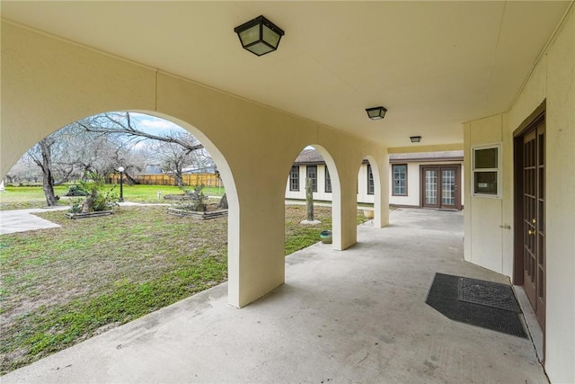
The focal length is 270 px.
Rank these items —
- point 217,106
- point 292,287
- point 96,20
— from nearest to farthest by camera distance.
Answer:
point 96,20 < point 217,106 < point 292,287

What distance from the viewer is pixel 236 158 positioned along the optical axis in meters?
3.36

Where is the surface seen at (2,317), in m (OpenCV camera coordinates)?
(-3.53, 1.55, 3.34)

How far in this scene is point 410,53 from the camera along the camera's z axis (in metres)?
2.28

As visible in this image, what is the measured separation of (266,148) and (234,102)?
78 cm

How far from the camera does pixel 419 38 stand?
2023 mm

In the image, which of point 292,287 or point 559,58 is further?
point 292,287

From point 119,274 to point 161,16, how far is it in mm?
4503

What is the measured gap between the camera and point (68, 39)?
1968 millimetres

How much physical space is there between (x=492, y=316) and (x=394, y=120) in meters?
3.35

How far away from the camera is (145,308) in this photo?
343 centimetres

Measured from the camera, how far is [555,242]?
2.02 metres

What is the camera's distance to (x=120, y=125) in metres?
8.15

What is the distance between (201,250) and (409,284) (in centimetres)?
436

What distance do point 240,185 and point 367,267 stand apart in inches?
116

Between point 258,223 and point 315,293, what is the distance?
1298 mm

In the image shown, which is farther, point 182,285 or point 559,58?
point 182,285

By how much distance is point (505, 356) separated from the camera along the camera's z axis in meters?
2.46

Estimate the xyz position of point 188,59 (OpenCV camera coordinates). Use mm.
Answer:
(-871, -1158, 2363)

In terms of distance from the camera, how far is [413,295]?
12.4ft

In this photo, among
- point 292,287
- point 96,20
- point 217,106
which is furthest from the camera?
point 292,287

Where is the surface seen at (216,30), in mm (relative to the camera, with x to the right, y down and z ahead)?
(-501, -1134, 1890)

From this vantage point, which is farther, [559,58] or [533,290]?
[533,290]
